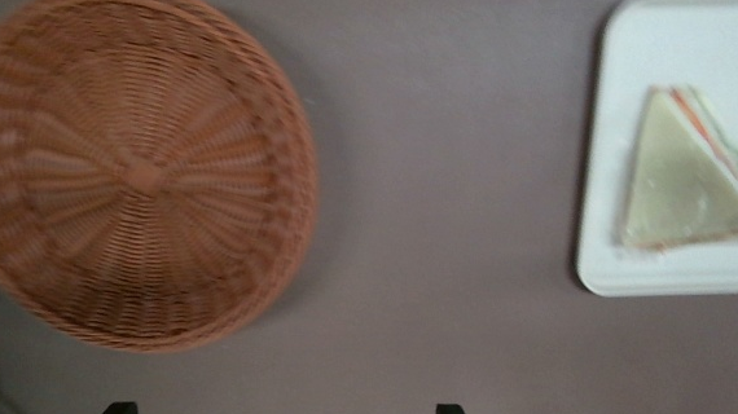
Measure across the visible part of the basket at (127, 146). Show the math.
Real size ≈ 28.7 cm
Opposite edges: (14, 296), (248, 36)
Apparent size = √((248 - 14)² + (296 - 36)²) = 350 px
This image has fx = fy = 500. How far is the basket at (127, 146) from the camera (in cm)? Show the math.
Distance = focal length · real size / apparent size = 500 · 28.7 / 350 = 41.0 cm
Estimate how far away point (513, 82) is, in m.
0.44
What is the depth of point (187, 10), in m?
0.37
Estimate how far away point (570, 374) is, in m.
0.52
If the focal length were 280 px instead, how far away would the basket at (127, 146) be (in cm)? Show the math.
Distance = focal length · real size / apparent size = 280 · 28.7 / 350 = 23.0 cm
